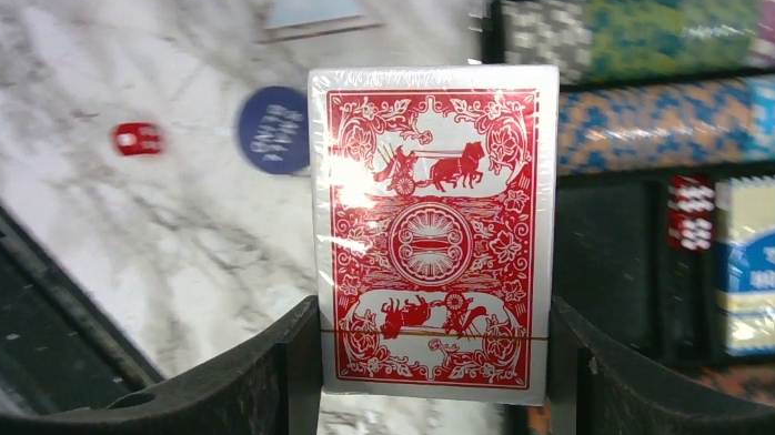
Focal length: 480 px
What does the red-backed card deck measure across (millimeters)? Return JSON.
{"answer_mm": 62}

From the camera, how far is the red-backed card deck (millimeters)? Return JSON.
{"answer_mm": 123}

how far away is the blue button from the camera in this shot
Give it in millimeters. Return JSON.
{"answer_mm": 261}

